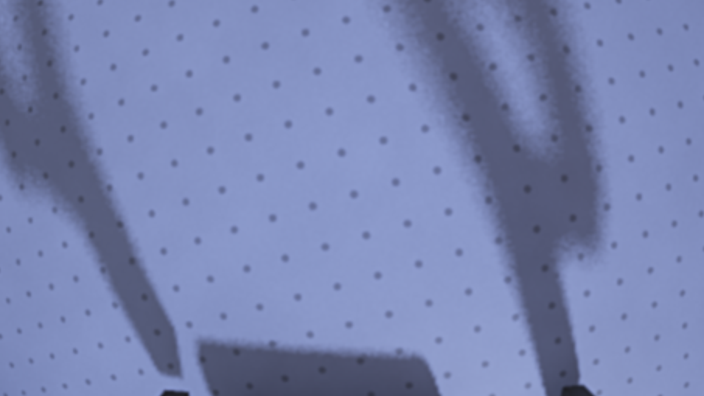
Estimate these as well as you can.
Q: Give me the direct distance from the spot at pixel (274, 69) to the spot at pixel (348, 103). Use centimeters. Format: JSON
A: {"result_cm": 1.7}
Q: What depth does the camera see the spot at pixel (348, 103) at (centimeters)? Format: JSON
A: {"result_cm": 9.7}
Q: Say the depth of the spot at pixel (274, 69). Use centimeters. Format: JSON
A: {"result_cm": 9.8}
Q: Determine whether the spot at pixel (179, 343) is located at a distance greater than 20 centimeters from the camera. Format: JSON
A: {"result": false}
